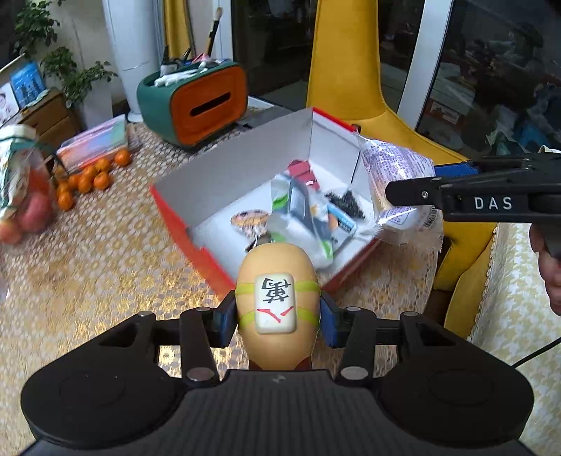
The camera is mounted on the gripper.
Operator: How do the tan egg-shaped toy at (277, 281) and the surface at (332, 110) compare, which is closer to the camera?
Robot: tan egg-shaped toy at (277, 281)
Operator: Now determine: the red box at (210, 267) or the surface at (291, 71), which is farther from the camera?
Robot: surface at (291, 71)
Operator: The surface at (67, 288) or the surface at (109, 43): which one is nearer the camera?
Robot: surface at (67, 288)
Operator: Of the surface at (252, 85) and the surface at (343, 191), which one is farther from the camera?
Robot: surface at (252, 85)
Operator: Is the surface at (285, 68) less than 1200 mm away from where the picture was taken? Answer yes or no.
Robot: No.
